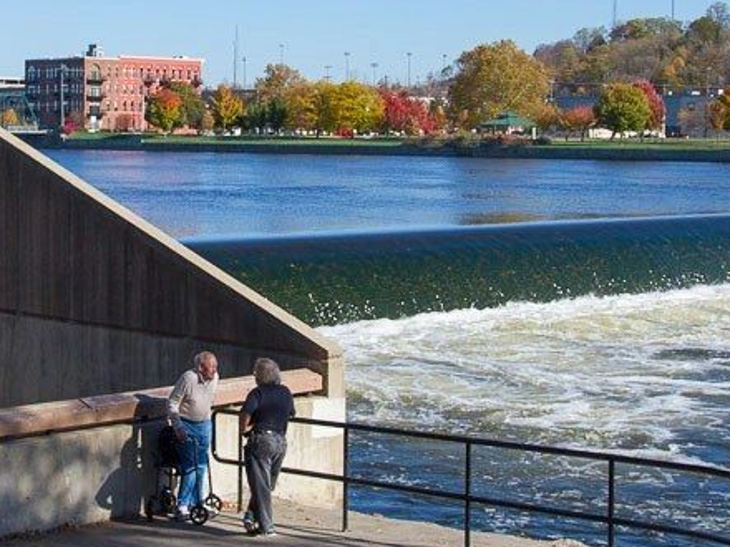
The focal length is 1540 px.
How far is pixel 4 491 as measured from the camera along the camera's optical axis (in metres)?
10.9

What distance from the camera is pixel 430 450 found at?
20800mm

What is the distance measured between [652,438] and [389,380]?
14.7 feet

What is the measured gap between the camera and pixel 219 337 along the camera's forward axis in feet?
52.6

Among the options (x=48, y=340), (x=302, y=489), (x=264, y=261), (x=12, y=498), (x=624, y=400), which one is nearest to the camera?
(x=12, y=498)

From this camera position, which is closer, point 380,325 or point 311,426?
point 311,426

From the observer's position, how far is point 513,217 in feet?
196

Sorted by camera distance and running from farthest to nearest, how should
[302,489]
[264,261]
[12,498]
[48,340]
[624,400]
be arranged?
[264,261], [624,400], [48,340], [302,489], [12,498]

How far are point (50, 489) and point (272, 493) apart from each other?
2111mm

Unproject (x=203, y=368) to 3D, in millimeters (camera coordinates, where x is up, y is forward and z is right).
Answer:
(-728, 11767, -1234)

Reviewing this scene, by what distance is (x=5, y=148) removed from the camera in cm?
1788

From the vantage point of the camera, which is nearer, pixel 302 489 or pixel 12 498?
pixel 12 498

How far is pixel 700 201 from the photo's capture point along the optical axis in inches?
2763

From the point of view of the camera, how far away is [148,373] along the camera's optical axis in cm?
1689

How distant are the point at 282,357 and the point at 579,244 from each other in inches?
780

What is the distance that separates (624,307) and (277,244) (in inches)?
300

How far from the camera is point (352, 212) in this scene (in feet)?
200

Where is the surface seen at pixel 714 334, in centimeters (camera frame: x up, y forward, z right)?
(-110, 3038, 654)

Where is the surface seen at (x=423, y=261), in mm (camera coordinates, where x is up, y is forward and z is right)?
(261, 30911, 1138)

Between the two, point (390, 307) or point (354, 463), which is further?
point (390, 307)

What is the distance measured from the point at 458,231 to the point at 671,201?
127 ft

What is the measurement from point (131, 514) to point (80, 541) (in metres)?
0.92

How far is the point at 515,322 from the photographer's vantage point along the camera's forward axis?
30.2 metres
